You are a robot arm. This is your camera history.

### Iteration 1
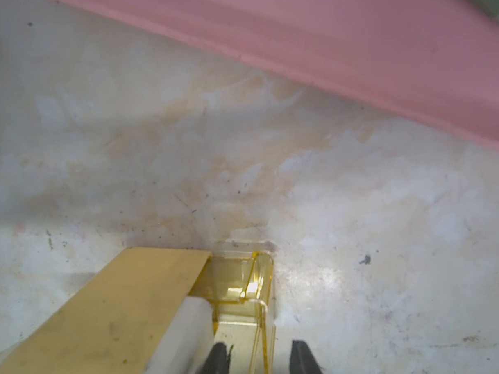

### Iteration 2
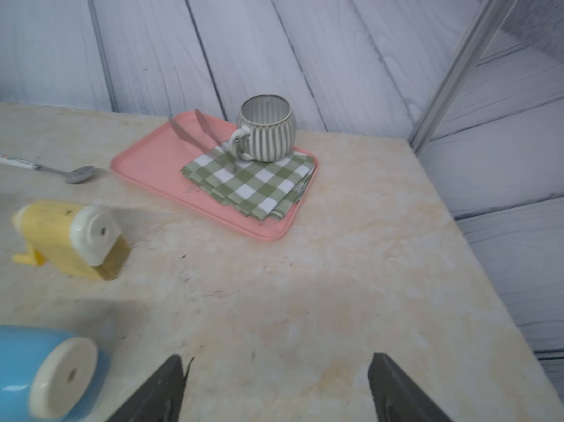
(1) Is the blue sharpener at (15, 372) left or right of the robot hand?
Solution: Left.
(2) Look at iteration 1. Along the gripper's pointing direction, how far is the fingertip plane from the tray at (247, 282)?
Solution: 37 mm.
